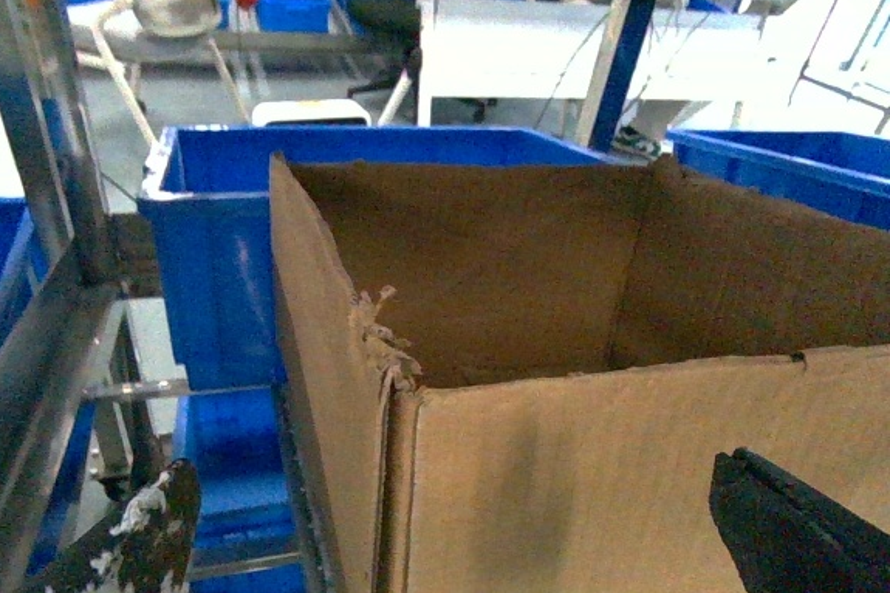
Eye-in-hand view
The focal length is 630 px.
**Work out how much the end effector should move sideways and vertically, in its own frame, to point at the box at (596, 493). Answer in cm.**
You'd move 5.1 cm to the right and 7.4 cm down.

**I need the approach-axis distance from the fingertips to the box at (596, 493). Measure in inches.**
2.8 in.

